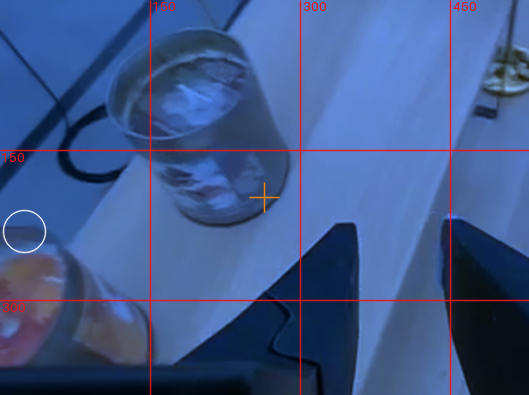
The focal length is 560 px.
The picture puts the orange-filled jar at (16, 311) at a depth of two hundred forty-four millimetres.
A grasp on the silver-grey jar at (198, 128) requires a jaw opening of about sixty-nine millimetres.
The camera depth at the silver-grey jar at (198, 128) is two hundred sixty-six millimetres.
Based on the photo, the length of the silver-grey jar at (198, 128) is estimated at one hundred fourteen millimetres.
